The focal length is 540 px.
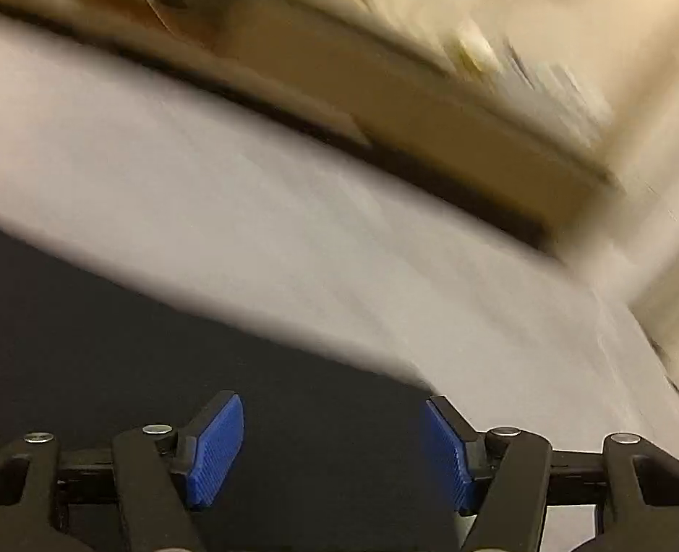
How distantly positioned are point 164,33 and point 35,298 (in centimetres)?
129.3

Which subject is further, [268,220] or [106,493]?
[268,220]

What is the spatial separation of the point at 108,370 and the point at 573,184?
147.2 centimetres

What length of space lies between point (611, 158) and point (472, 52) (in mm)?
593

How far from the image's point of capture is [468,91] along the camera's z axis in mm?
1304

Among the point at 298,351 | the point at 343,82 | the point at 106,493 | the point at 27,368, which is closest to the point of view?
the point at 106,493

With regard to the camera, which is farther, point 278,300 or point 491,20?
point 491,20

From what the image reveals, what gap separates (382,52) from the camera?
49.88 inches

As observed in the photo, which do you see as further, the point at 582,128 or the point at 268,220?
the point at 582,128

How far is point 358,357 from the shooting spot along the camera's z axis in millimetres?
267

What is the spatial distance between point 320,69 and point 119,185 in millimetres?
1119

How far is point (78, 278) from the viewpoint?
0.706 feet

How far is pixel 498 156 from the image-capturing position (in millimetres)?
1392

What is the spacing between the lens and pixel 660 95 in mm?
1541

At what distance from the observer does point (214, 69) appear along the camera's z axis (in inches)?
51.61

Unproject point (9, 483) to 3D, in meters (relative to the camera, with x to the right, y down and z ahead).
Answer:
(-0.057, 0.036, 0.075)

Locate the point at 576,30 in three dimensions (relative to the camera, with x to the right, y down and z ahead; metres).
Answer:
(0.749, -0.776, 1.465)

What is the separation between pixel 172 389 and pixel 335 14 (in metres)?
1.28

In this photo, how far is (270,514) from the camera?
0.518 ft

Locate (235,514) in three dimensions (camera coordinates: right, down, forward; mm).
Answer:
(-32, 73, 153)

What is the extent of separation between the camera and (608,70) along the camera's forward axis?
152.6cm

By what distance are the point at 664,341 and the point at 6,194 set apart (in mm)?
1929

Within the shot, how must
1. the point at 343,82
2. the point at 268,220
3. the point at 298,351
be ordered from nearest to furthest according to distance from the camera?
the point at 298,351 < the point at 268,220 < the point at 343,82
